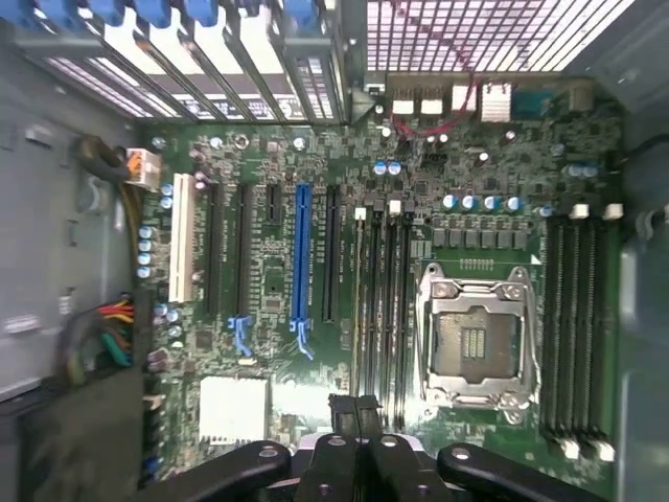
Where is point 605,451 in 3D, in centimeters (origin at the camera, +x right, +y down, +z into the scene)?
(16.5, 11.9, 24.7)

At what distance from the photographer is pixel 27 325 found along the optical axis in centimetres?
20.4

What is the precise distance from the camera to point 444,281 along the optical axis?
0.27 m

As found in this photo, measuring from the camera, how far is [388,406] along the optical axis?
272mm

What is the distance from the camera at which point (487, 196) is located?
0.27 metres

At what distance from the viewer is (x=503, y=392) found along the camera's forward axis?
265 mm

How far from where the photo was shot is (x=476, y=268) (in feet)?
0.89

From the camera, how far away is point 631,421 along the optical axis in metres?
0.25

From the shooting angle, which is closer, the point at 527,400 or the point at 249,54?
the point at 249,54

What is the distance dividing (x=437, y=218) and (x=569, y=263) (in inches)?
3.52

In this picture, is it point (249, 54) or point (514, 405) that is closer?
point (249, 54)

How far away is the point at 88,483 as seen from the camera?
0.701 feet

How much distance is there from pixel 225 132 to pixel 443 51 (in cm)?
15.3

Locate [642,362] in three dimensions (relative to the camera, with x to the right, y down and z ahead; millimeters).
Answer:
(185, 64, 243)

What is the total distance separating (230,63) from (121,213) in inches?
5.51

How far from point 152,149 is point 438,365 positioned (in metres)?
0.25

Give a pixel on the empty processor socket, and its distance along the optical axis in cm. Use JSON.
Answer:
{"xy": [470, 339], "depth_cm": 26.8}
